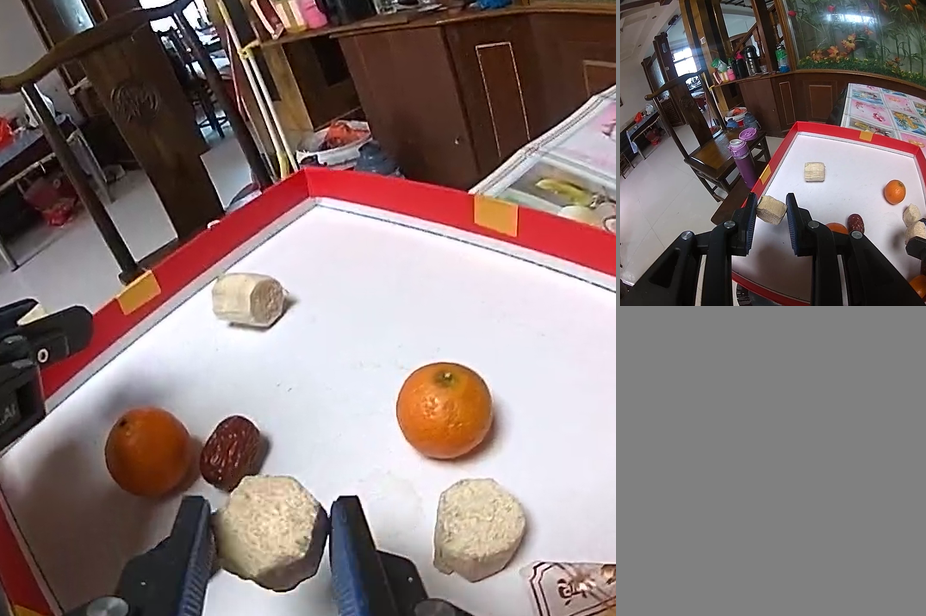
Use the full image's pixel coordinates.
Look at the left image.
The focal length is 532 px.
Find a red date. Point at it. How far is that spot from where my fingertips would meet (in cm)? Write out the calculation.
Where the fingertips would meet: pixel (270, 526), depth ≈ 12.9 cm
Red date: pixel (232, 452), depth ≈ 18.7 cm
Ahead = object depth − fingertip depth = 18.7 − 12.9 = 5.8 cm
Right of the fingertips ≈ -1.3 cm
Down from the fingertips ≈ -1.1 cm
Total distance = √(ahead² + right² + down²) = √(5.8² + (-1.3)² + (-1.1)²) = 6.0 cm
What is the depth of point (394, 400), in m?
0.199
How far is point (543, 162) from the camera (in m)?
0.293
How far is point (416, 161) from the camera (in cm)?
155.5
